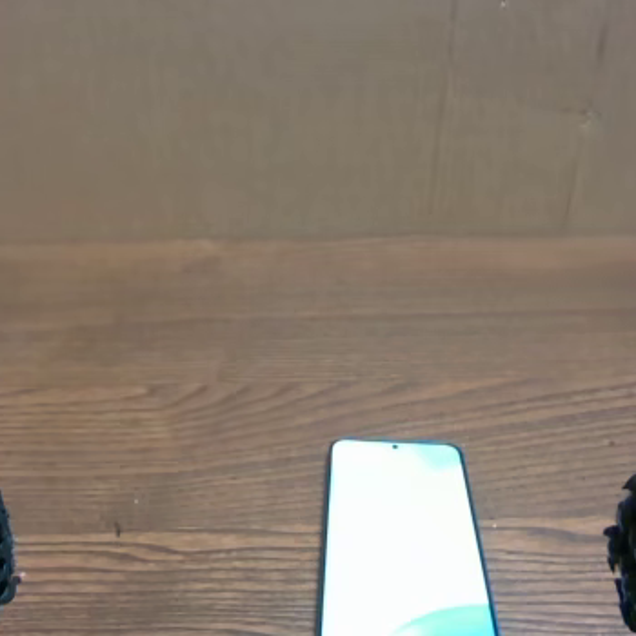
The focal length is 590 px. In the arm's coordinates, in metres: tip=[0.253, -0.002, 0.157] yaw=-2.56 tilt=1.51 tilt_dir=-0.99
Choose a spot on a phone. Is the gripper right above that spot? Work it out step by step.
Phone: pixel (404, 540)
Going straight down, the gripper lands: below the picture
Error right in the picture ≈ 0.054 m
Error up in the picture ≈ 0.126 m
Picture right, in the arm's axes = (cos(yaw), sin(yaw)) = (cos(-2.56), sin(-2.56)) = (-0.836, -0.549)
Picture up, in the arm's axes = (-sin(yaw), cos(yaw)) = (0.549, -0.836)
Move = error right × picture right + error up × picture up = 0.054 × (-0.836, -0.549) + 0.126 × (0.549, -0.836) = (0.024, -0.135) m
Target = tip + move = (0.253, -0.002) + (0.024, -0.135) = (0.277, -0.137) m
Distance to move = √(0.024² + (-0.135)²) = 0.137 m
Lined up (within 0.02 m)? 0.137 ≥ 0.02, so no
